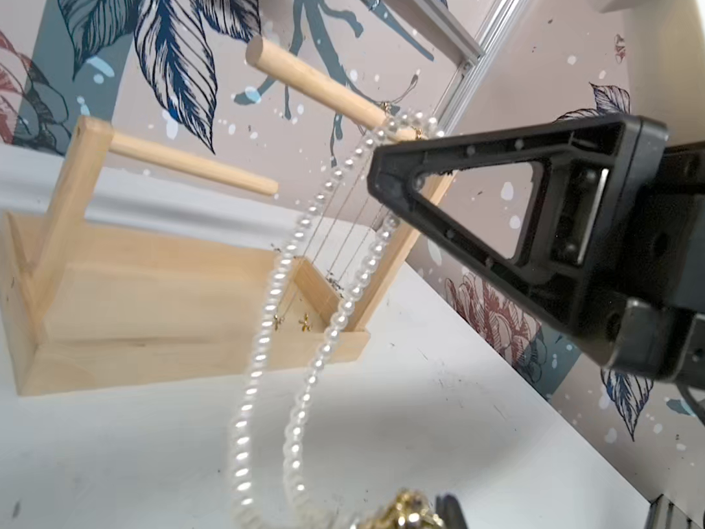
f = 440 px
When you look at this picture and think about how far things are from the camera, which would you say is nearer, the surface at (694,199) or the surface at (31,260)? The surface at (694,199)
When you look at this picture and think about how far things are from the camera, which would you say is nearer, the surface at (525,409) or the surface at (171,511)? The surface at (171,511)
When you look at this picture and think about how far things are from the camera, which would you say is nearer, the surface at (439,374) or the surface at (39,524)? The surface at (39,524)
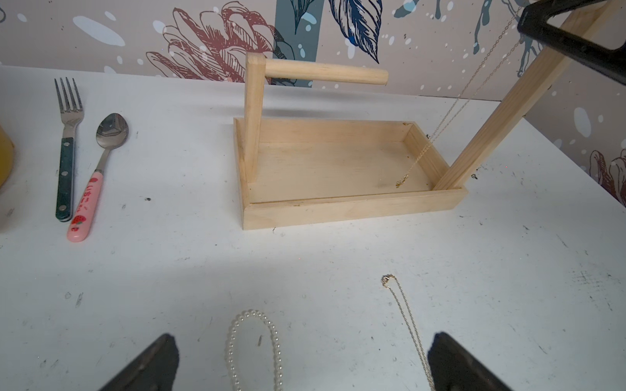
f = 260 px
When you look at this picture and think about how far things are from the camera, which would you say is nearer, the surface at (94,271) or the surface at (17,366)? The surface at (17,366)
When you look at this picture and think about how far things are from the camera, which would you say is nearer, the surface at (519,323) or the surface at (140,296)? The surface at (140,296)
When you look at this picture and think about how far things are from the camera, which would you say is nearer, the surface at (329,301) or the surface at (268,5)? The surface at (329,301)
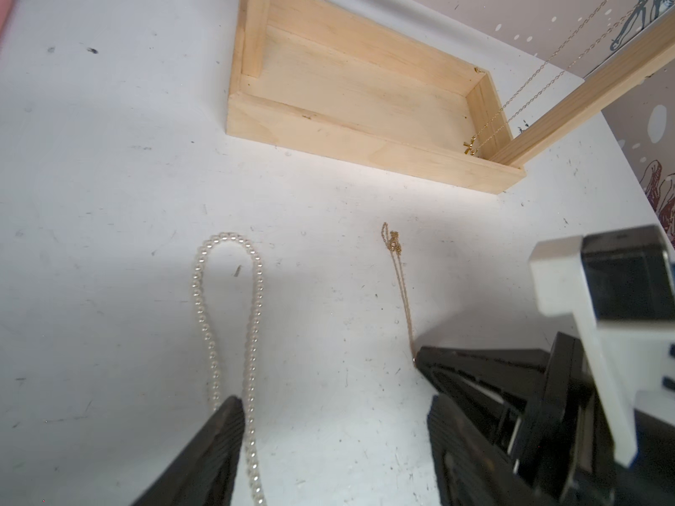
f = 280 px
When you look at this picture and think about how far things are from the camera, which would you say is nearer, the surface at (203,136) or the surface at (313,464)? The surface at (313,464)
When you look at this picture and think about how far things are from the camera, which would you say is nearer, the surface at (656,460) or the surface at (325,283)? The surface at (656,460)
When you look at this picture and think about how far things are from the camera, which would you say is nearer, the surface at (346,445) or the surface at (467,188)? The surface at (346,445)
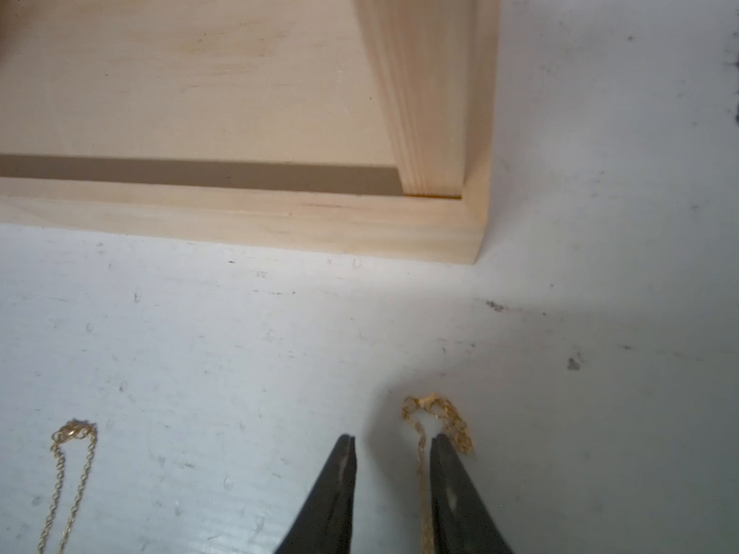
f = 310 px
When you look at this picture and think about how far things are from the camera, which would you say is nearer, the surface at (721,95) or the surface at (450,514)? The surface at (450,514)
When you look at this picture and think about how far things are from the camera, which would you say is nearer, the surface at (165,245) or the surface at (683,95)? The surface at (683,95)
